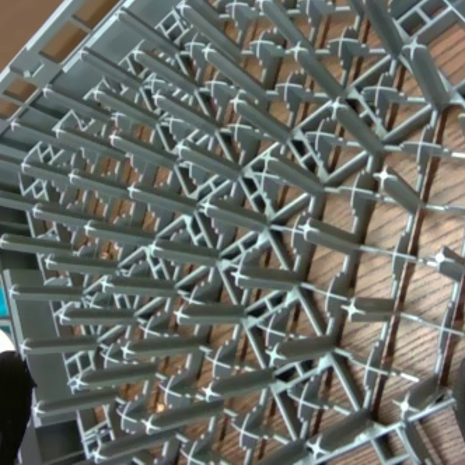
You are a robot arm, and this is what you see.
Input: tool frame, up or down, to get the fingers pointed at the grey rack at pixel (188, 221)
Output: down
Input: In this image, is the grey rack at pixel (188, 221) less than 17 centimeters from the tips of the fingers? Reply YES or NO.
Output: NO
